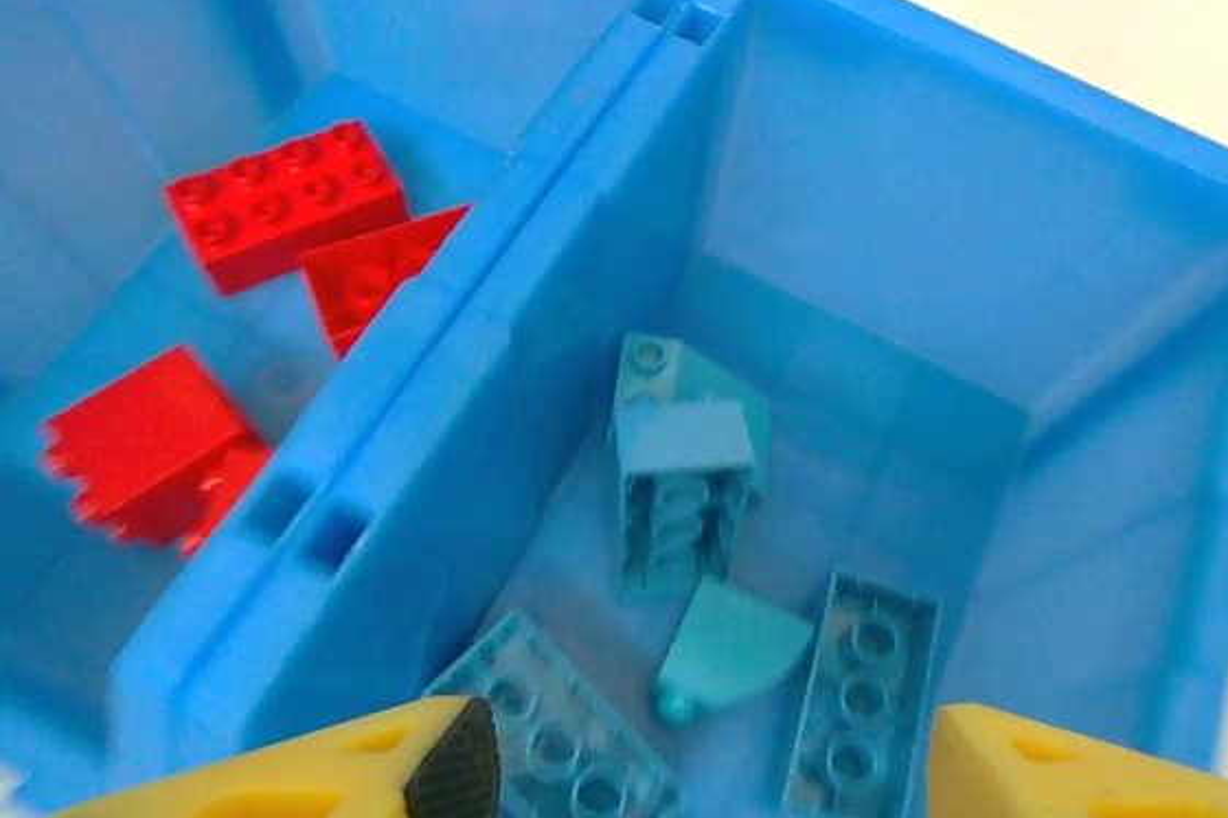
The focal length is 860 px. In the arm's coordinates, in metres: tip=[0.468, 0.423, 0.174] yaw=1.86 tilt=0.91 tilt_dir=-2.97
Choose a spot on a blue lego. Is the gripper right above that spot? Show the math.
Blue lego: pixel (586, 788)
Spot straight below the gripper: (627, 791)
Error right in the picture: about -0.009 m
Error up in the picture: about 0.001 m
Picture right, in the arm's axes = (cos(yaw), sin(yaw)) = (cos(1.86), sin(1.86)) = (-0.285, 0.958)
Picture up, in the arm's axes = (-sin(yaw), cos(yaw)) = (-0.958, -0.285)
Move = error right * picture right + error up * picture up = -0.009 * (-0.285, 0.958) + 0.001 * (-0.958, -0.285) = (0.002, -0.009) m
New position = tip + move = (0.468, 0.423) + (0.002, -0.009) = (0.470, 0.414) m
Distance to move = sqrt(0.002^2 + (-0.009)^2) = 0.009 m
Lined up (within 0.02 m)? 0.009 < 0.02, so yes
